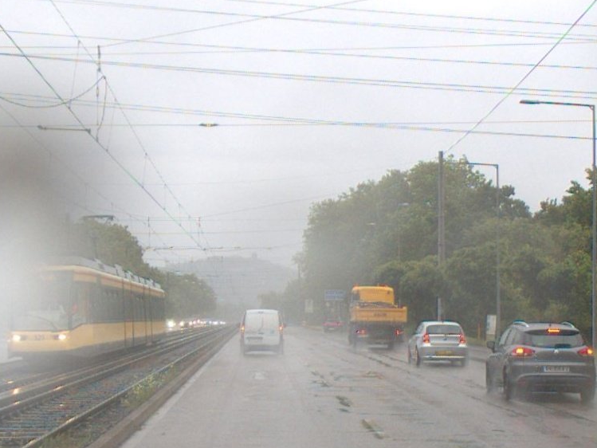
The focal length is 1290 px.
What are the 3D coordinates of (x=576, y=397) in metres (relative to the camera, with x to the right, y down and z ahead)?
(5.11, 3.04, 23.52)

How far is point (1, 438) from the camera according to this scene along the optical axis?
58.4ft

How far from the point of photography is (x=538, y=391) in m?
21.4

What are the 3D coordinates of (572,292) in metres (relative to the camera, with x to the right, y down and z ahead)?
(11.53, 2.75, 54.12)

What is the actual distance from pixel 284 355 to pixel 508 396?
1039 inches

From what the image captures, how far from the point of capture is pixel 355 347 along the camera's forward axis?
205 feet

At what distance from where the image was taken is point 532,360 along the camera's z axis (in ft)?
77.7

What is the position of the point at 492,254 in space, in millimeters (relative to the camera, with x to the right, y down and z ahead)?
(10004, 1534, 66203)

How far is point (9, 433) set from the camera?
60.2ft

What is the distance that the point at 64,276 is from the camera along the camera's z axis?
40.6 metres

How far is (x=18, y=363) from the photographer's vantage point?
42.4 m

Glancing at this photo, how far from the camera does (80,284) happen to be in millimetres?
40535

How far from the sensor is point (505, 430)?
17.5 meters
